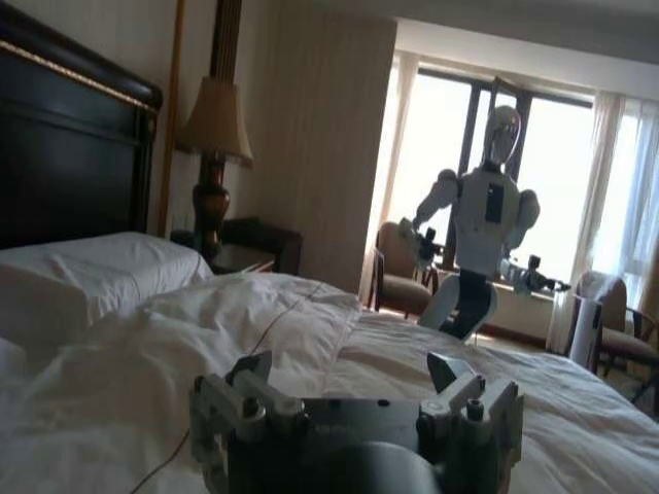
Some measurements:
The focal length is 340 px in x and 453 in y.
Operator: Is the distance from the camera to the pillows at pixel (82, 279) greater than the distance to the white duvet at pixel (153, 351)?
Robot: Yes
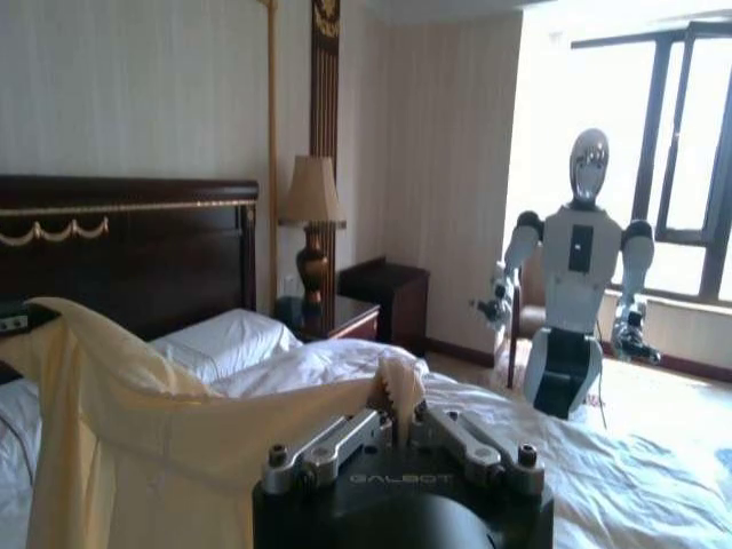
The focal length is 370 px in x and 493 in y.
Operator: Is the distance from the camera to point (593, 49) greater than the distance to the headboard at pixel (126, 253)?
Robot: Yes
